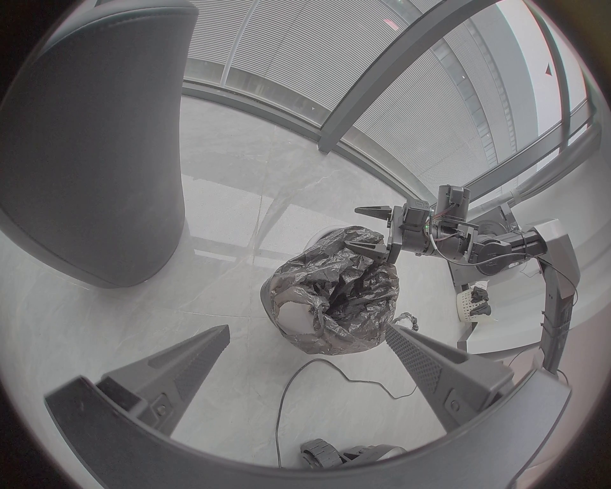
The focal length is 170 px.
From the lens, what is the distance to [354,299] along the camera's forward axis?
1.087 ft

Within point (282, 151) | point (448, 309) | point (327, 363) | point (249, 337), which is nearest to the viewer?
point (249, 337)

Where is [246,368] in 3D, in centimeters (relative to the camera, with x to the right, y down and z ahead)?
(-14.3, 29.7, 33.3)

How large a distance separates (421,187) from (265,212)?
1.51 m

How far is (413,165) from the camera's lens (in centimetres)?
107.9

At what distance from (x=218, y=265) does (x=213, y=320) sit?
0.14 m

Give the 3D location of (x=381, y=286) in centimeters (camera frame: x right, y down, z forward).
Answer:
(15.9, 8.4, 32.3)

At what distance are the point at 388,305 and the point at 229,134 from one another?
0.81 m

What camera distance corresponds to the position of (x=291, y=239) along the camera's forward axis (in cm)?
54.2

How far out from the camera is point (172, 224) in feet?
0.85

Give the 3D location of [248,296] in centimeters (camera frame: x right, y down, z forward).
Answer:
(-14.9, 13.1, 40.7)

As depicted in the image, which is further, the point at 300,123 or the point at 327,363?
the point at 300,123

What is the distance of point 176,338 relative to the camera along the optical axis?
282 millimetres

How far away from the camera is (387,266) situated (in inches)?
13.15

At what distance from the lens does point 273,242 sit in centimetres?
50.3

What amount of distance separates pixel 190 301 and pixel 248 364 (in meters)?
0.21

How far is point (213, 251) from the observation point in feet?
1.31

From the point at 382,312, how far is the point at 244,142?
29.87 inches

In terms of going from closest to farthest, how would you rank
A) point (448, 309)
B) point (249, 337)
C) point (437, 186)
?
point (249, 337)
point (448, 309)
point (437, 186)

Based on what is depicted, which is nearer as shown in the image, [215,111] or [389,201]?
[215,111]

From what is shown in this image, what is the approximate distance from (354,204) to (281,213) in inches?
17.30

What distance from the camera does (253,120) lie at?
68.0cm
